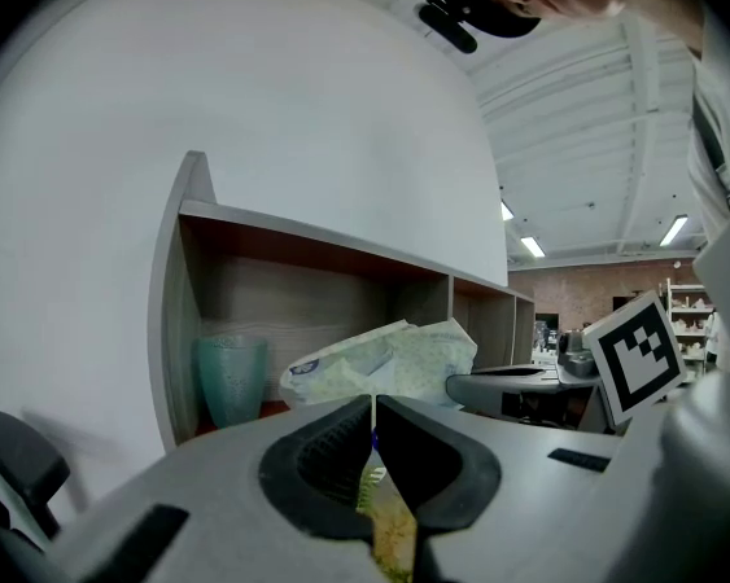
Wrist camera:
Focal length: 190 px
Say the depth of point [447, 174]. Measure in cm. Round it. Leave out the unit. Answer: 49
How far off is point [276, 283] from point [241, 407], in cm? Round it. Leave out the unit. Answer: 16
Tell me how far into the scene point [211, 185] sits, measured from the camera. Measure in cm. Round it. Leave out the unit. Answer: 16
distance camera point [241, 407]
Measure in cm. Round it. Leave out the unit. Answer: 16
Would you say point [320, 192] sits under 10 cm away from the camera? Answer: no
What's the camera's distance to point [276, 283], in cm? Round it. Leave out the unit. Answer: 26
